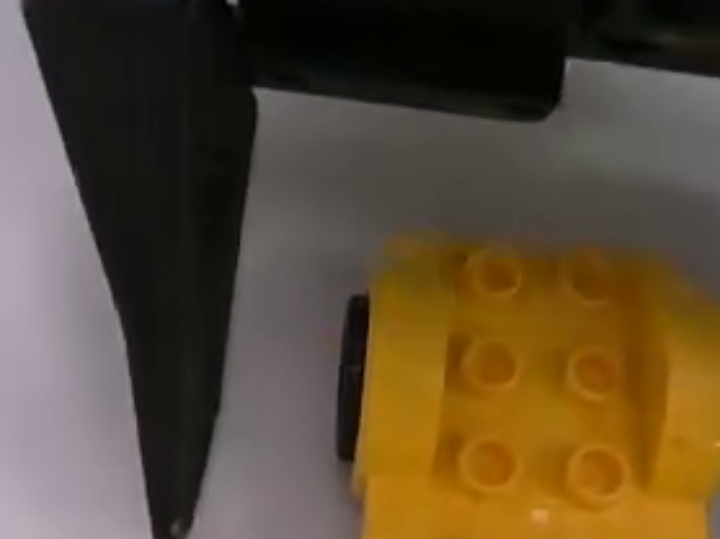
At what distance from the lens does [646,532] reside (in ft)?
0.481

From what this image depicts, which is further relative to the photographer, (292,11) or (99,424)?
(99,424)

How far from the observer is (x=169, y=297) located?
5.10 inches

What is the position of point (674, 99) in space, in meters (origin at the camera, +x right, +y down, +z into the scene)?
(0.065, -0.035, 0.214)

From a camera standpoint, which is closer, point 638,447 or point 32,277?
point 638,447

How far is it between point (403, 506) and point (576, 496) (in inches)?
1.00

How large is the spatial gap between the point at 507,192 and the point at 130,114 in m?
0.096

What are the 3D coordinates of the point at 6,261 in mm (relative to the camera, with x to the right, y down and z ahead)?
(-65, -1, 184)

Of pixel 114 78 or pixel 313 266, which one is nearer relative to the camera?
pixel 114 78

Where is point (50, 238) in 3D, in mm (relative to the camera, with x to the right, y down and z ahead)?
(-57, -5, 187)

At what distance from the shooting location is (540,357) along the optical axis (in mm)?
157

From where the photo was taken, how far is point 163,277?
5.06 inches

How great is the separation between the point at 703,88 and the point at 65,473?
0.150 metres

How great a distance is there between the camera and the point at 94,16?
119 millimetres

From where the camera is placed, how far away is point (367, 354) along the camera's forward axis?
150 millimetres

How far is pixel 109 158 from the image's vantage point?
0.406 feet

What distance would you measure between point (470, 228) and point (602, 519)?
67mm

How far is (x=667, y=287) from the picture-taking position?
160 mm

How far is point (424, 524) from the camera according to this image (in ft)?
0.474

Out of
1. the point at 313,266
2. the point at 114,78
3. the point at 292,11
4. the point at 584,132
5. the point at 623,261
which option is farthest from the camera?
the point at 584,132

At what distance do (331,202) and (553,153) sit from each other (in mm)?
46

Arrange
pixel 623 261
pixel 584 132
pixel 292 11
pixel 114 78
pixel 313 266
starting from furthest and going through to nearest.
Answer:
pixel 584 132
pixel 313 266
pixel 623 261
pixel 292 11
pixel 114 78

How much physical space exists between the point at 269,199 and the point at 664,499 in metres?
0.091
